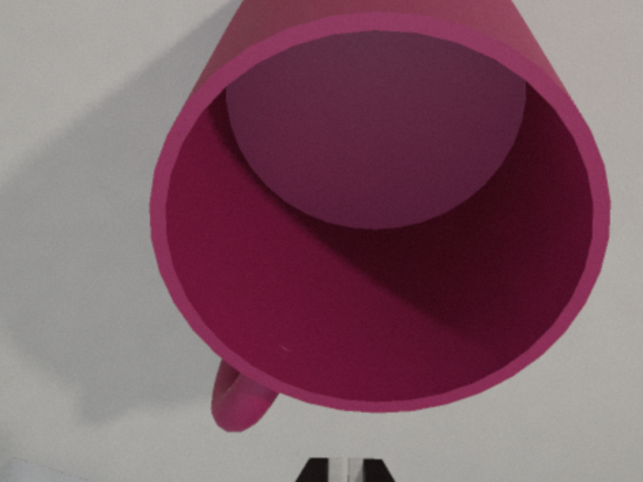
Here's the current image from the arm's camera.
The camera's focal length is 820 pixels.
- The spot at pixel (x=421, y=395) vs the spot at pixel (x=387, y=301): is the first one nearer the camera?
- yep
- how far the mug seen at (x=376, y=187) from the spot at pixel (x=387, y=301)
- 3.8 cm
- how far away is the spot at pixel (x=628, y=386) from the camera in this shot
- 26.0 cm
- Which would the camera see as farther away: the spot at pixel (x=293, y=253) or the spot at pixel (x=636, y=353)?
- the spot at pixel (x=636, y=353)
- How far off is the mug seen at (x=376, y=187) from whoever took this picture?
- 22.5 cm
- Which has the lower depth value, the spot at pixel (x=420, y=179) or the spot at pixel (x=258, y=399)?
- the spot at pixel (x=258, y=399)
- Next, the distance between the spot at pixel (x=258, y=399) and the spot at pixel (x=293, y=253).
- 4.3 cm
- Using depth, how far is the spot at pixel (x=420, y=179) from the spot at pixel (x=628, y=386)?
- 10.0 cm
